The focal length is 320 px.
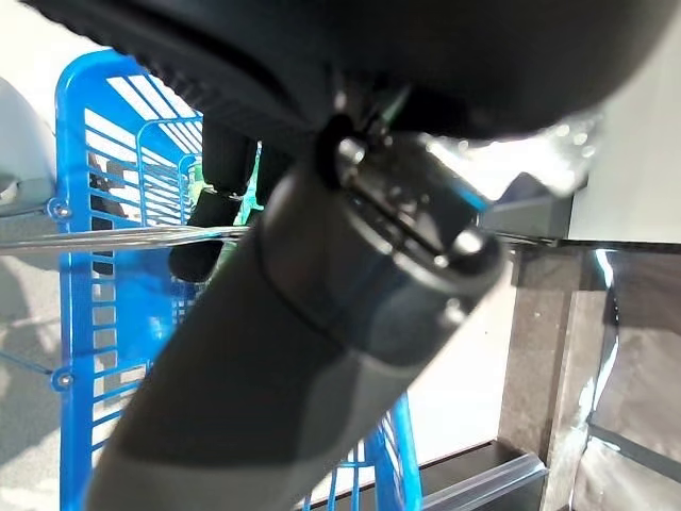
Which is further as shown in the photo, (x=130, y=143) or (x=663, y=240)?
(x=663, y=240)

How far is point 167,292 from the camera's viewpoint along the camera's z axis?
32.6cm

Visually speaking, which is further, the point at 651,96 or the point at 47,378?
the point at 651,96

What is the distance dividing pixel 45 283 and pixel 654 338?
1.234 meters

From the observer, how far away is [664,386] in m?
0.764

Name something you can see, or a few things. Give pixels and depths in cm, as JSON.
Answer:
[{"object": "basket", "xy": [80, 266], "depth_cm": 25.0}]

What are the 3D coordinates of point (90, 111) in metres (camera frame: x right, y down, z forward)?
(-0.220, -0.138, 0.272)

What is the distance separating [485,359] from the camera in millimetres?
855

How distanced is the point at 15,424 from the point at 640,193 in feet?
3.473

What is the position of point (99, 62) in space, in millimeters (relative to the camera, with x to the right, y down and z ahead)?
(-194, -164, 246)

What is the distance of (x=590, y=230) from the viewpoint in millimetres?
677

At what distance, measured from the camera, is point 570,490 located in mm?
864

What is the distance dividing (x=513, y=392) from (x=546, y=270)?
344 millimetres

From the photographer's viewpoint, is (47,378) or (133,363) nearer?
(133,363)

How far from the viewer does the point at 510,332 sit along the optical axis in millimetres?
895

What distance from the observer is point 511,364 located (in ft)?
2.930

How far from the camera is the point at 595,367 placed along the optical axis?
844mm

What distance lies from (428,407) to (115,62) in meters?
0.806
